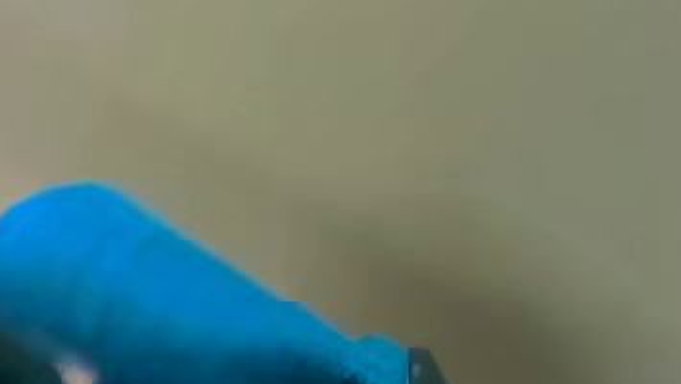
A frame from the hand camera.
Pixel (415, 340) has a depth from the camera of 478 mm.
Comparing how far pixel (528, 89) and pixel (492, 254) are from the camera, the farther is pixel (492, 254).
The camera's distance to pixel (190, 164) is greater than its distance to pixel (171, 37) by 70 mm.
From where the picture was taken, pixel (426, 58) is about 306 mm away.
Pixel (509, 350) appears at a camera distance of 451 mm.
